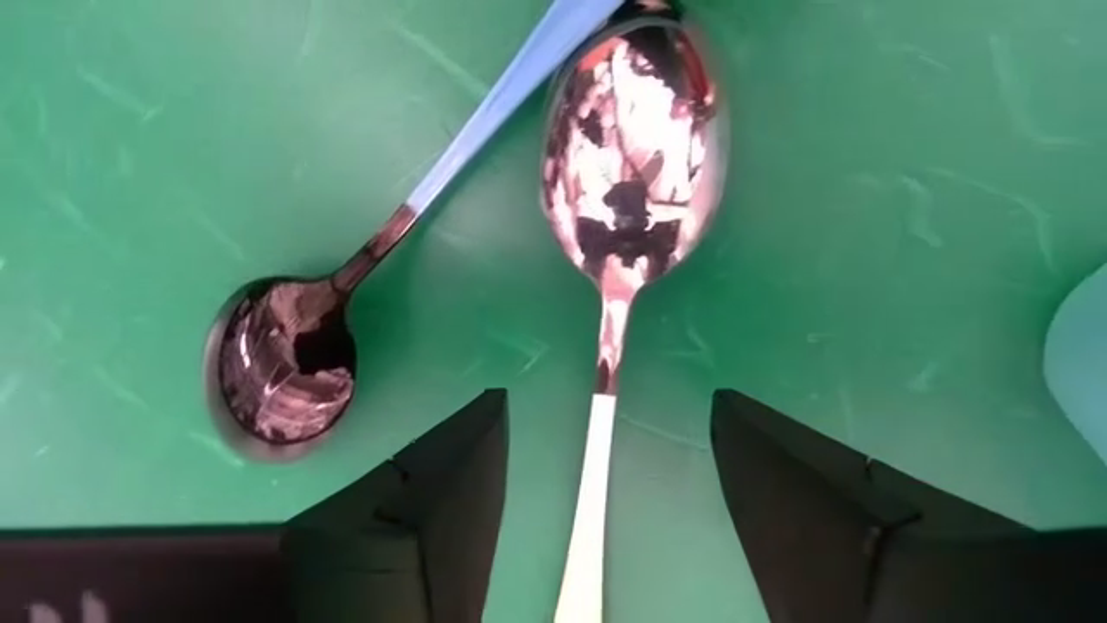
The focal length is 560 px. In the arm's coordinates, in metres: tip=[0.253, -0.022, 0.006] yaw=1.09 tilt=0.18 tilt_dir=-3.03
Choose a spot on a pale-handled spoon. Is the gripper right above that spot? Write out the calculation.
Pale-handled spoon: at (632, 147)
Spot straight below the gripper: (611, 406)
Gap right in the picture ≈ 0.003 m
Gap up in the picture ≈ 0.050 m
Picture right, in the arm's axes = (cos(yaw), sin(yaw)) = (cos(1.09), sin(1.09)) = (0.462, 0.887)
Picture up, in the arm's axes = (-sin(yaw), cos(yaw)) = (-0.887, 0.462)
Move = gap right × picture right + gap up × picture up = 0.003 × (0.462, 0.887) + 0.050 × (-0.887, 0.462) = (-0.043, 0.026) m
New position = tip + move = (0.253, -0.022) + (-0.043, 0.026) = (0.210, 0.004) m
Length of the move = √((-0.043)² + 0.026²) = 0.050 m
Lined up (within 0.02 m)? 0.050 ≥ 0.02, so no
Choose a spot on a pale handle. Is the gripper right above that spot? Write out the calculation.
Pale handle: at (585, 502)
Spot straight below the gripper: (611, 406)
Gap right in the picture ≈ -0.005 m
Gap up in the picture ≈ -0.023 m
Picture right, in the arm's axes = (cos(yaw), sin(yaw)) = (cos(1.09), sin(1.09)) = (0.462, 0.887)
Picture up, in the arm's axes = (-sin(yaw), cos(yaw)) = (-0.887, 0.462)
Move = gap right × picture right + gap up × picture up = -0.005 × (0.462, 0.887) + (-0.023) × (-0.887, 0.462) = (0.018, -0.015) m
New position = tip + move = (0.253, -0.022) + (0.018, -0.015) = (0.271, -0.037) m
Length of the move = √(0.018² + (-0.015)²) = 0.023 m
Lined up (within 0.02 m)? 0.023 ≥ 0.02, so no
